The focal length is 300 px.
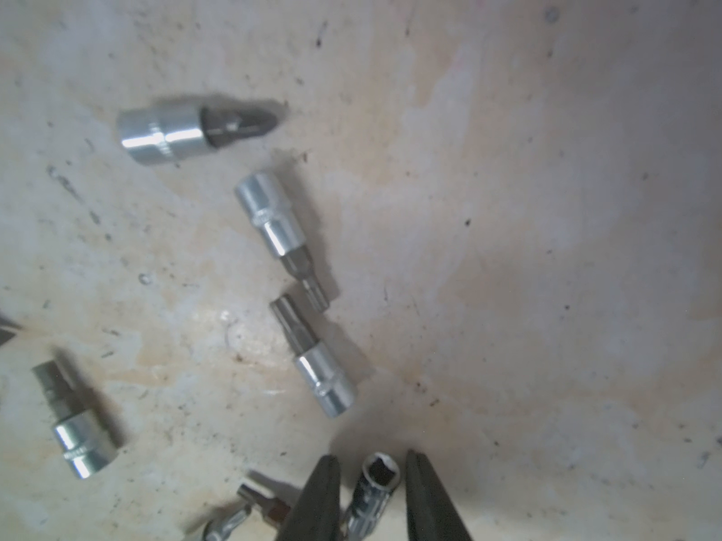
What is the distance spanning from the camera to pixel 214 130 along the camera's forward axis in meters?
0.07

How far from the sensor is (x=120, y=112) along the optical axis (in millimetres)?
77

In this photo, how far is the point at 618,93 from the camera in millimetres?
64

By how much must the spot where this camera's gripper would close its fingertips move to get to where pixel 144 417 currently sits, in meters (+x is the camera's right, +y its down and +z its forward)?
(-0.073, -0.011, 0.004)

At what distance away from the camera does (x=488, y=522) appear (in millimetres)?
91

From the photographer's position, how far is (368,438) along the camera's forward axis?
0.288ft

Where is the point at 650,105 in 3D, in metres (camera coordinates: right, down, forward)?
(0.062, -0.033, 0.064)

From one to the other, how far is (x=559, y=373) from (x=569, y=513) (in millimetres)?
46

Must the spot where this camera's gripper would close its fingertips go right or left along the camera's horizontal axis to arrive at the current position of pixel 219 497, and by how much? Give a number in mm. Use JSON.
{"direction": "left", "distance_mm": 52}

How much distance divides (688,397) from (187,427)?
144 mm

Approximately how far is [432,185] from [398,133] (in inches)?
0.54

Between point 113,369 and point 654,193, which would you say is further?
point 113,369

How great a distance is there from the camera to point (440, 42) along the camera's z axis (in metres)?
0.07

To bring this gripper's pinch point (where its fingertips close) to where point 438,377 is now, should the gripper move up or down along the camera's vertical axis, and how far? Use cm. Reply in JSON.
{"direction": "up", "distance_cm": 2.7}

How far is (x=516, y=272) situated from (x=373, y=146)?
45 mm

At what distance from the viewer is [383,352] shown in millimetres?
82

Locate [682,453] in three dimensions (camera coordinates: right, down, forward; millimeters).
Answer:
(91, 48, 80)

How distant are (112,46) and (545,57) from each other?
0.10m

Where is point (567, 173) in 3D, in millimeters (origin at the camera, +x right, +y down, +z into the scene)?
(48, -21, 68)

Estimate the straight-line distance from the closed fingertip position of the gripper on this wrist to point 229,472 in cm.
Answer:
4.8

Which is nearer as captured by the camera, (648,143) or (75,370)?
(648,143)

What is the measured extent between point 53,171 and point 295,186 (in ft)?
0.21

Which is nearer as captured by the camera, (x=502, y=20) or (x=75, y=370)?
(x=502, y=20)

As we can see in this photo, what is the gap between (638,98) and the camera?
64 mm

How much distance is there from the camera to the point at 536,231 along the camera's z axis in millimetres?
72
